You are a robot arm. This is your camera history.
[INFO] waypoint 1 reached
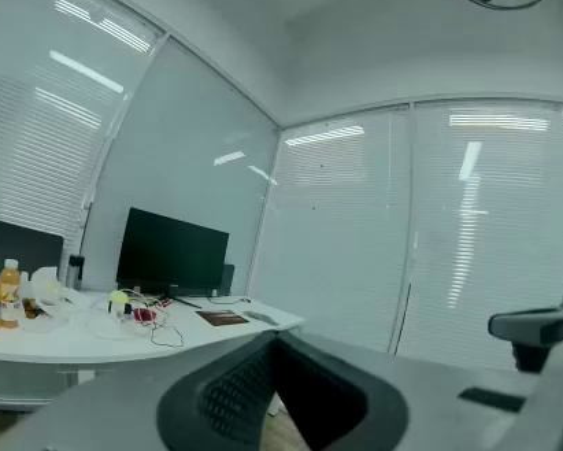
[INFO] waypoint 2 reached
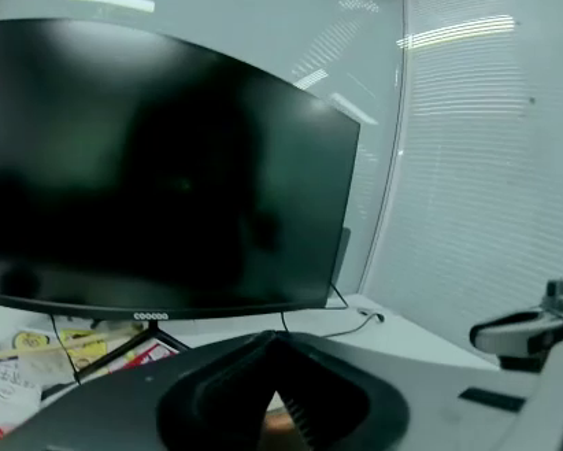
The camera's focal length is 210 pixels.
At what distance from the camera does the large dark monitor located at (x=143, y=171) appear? I'd say 0.7 feet.
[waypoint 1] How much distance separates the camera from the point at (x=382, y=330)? Depth: 3.6 feet.
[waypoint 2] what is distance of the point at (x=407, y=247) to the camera About 2.3 feet.
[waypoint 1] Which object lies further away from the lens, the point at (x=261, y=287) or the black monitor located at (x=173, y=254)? The point at (x=261, y=287), it's more distant.
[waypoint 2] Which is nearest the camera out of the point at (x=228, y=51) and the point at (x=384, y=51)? The point at (x=228, y=51), I think.
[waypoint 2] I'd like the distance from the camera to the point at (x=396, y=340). Somewhere near 1.6 feet.
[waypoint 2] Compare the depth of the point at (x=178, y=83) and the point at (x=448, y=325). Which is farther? The point at (x=448, y=325) is the more distant one.
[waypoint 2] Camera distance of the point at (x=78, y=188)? Roughly 0.6 feet from the viewpoint.
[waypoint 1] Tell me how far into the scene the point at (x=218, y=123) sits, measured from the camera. Roughly 4.6 feet from the viewpoint.
